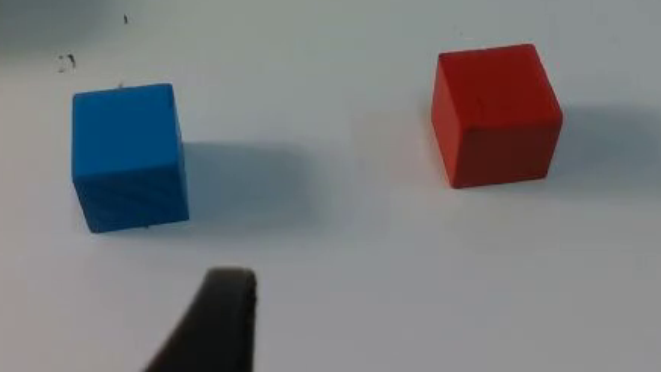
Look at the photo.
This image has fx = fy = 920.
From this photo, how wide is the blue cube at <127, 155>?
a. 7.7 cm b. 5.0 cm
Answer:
b. 5.0 cm
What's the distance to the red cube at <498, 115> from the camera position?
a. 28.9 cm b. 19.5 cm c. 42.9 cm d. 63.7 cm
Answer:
c. 42.9 cm
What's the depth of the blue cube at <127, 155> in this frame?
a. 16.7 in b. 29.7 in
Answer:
a. 16.7 in
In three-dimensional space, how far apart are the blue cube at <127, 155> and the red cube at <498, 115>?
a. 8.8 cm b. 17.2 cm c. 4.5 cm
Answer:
b. 17.2 cm
